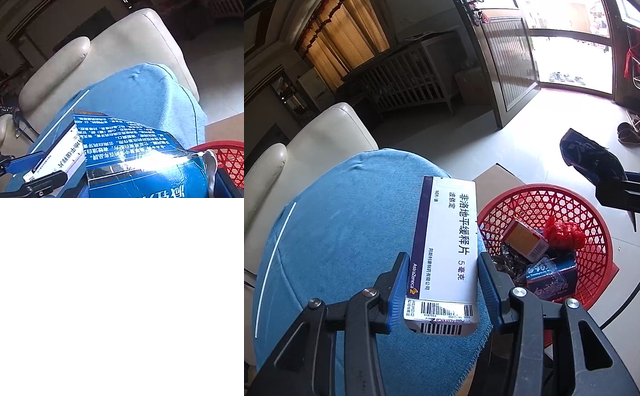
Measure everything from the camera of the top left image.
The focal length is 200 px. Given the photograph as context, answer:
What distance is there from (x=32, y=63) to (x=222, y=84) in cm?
473.6

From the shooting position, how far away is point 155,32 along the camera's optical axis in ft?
3.082

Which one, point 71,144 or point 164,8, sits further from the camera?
point 164,8

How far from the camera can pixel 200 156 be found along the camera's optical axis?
104 millimetres

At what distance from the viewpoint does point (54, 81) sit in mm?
977

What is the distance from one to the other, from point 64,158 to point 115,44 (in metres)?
0.810

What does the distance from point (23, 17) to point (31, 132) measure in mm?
4503

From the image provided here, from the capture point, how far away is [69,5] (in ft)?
14.628

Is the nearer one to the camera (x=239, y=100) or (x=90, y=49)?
(x=90, y=49)

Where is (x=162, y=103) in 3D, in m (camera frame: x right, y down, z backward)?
(0.083, 0.008, -0.389)

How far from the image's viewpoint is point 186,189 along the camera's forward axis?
0.094m

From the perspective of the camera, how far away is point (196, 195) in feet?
0.305

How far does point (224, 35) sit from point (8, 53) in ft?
16.638

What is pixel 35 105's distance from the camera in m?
1.020

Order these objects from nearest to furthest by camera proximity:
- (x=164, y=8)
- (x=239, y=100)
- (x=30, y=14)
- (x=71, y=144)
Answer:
(x=71, y=144) < (x=239, y=100) < (x=164, y=8) < (x=30, y=14)

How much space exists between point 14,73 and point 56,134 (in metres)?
3.721

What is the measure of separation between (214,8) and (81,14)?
347.7 cm

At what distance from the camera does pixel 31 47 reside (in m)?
4.646

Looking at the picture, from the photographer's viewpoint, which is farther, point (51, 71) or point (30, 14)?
point (30, 14)

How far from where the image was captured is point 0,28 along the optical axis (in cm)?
427.0

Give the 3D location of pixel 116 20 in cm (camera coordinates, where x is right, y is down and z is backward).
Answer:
(-19.7, -197.9, -464.7)

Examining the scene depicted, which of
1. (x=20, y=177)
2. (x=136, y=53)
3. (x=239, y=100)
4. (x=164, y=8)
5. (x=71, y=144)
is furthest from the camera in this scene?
(x=164, y=8)

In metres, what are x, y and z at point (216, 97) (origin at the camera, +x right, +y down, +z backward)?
(0.667, -0.018, -1.277)
